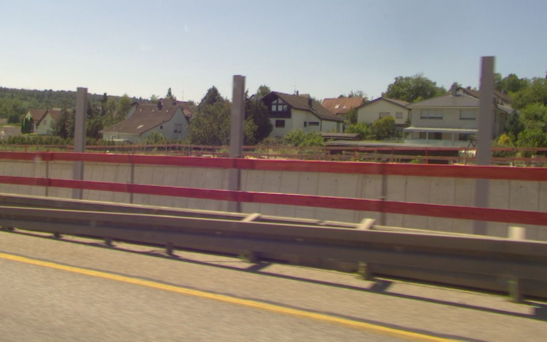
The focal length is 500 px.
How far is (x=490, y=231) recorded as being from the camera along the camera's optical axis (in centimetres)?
972

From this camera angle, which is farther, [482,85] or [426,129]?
[426,129]

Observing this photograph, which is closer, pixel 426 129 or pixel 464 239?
pixel 464 239

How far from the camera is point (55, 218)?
275 inches

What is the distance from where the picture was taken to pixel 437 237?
3035 cm

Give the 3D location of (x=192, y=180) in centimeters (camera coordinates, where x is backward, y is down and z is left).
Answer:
(-3743, 68, 614)

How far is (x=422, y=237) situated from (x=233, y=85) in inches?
866

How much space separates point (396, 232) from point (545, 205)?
24.4 ft

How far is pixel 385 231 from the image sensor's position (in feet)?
103

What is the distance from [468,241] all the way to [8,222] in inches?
1056

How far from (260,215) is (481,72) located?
26.0 m

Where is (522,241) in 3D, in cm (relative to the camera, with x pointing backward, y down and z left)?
(-2880, 340, -1265)

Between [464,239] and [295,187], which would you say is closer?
[464,239]

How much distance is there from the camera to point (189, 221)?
3697cm

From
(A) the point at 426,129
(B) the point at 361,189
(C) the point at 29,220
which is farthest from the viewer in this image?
(A) the point at 426,129

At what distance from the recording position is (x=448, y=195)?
1198 inches

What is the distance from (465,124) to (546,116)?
8.93 metres

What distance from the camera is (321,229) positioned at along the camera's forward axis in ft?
108

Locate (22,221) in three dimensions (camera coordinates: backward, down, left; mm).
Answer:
(-7201, 760, 3813)

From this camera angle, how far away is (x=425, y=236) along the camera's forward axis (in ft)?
100

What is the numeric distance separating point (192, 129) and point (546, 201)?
48.5 m

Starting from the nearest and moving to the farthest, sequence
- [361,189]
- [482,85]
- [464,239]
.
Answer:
[482,85], [464,239], [361,189]

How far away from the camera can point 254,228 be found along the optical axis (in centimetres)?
3480
